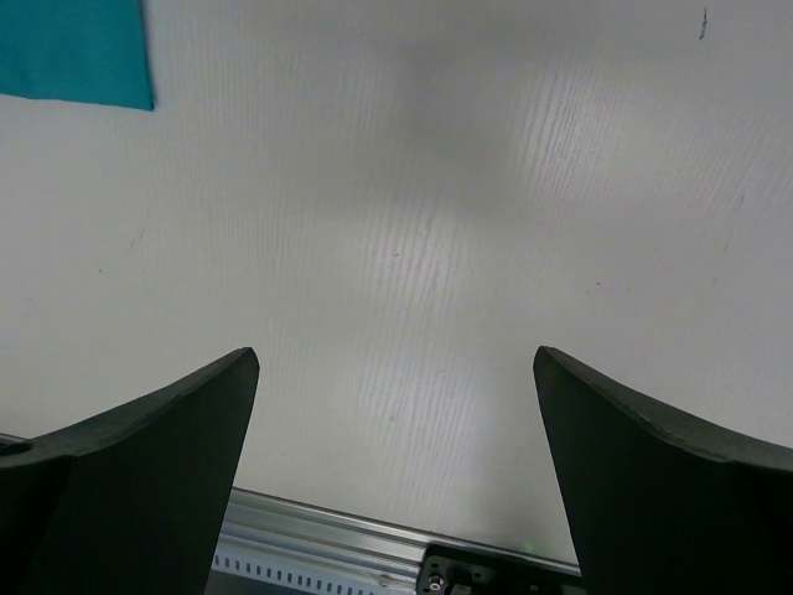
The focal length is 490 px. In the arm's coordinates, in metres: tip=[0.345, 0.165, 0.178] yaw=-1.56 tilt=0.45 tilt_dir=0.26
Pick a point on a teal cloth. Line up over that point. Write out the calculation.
Teal cloth: pixel (70, 50)
Where the gripper would land: (428, 216)
Offset right in the picture ≈ -0.213 m
Offset up in the picture ≈ 0.094 m
Picture right, in the arm's axes = (cos(yaw), sin(yaw)) = (cos(-1.56), sin(-1.56)) = (0.011, -1.000)
Picture up, in the arm's axes = (-sin(yaw), cos(yaw)) = (1.000, 0.011)
Move = offset right × picture right + offset up × picture up = -0.213 × (0.011, -1.000) + 0.094 × (1.000, 0.011) = (0.092, 0.214) m
New position = tip + move = (0.345, 0.165) + (0.092, 0.214) = (0.437, 0.379) m
Distance to move = √(0.092² + 0.214²) = 0.233 m
Lined up before moving (within 0.02 m)? 0.233 ≥ 0.02, so no
